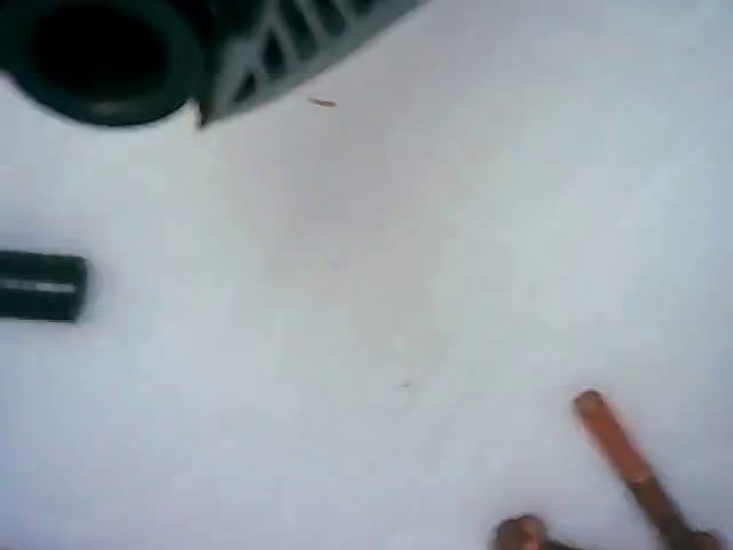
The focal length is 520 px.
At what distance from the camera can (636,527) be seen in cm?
25.0

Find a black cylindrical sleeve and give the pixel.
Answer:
[104,52]
